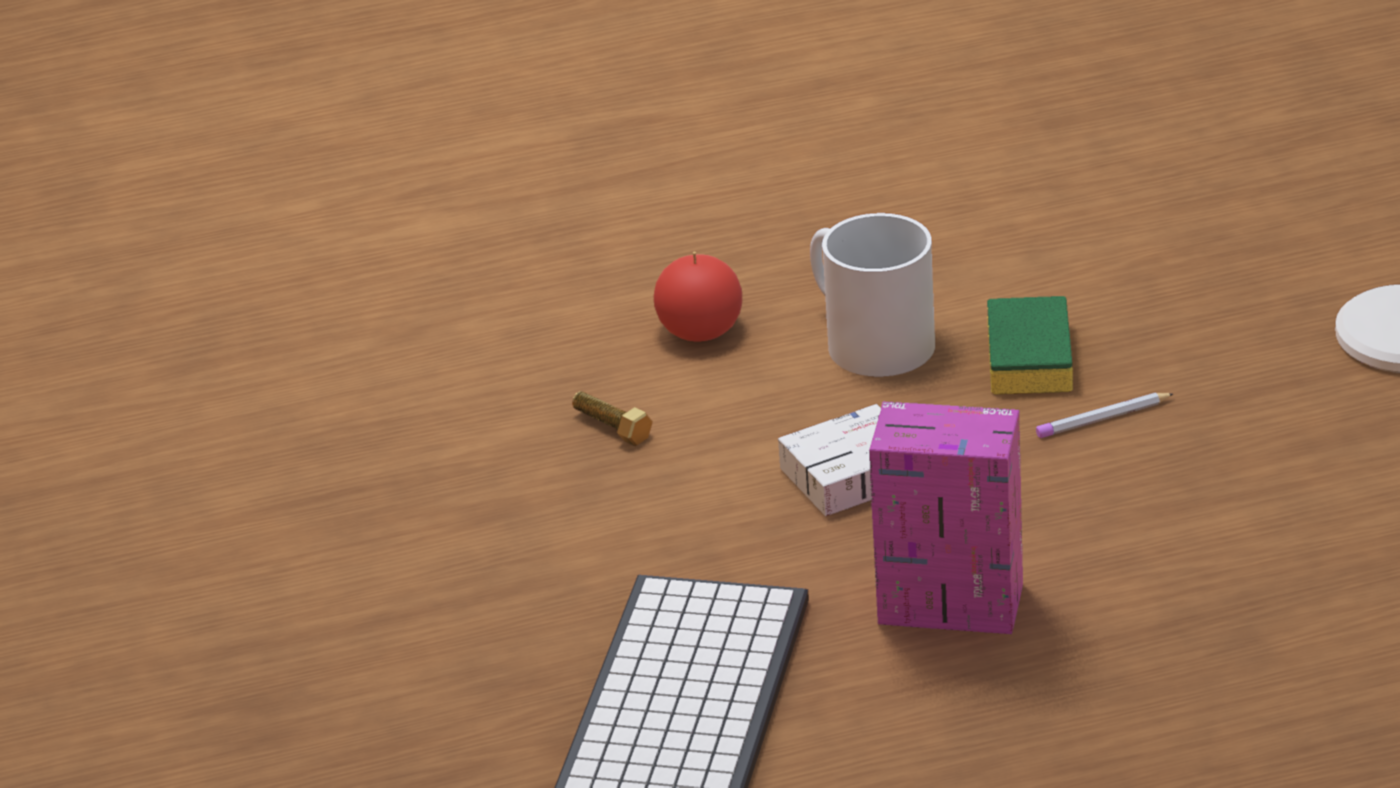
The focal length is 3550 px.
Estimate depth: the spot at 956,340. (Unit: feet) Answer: About 9.5 ft
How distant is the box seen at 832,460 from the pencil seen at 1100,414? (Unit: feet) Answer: About 0.7 ft
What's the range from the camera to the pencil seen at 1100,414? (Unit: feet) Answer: About 9.1 ft
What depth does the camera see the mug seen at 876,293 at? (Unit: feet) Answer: About 9.3 ft
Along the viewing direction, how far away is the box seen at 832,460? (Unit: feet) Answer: About 8.9 ft
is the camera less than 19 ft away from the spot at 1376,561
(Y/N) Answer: Y
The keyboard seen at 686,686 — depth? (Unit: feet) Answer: About 8.3 ft
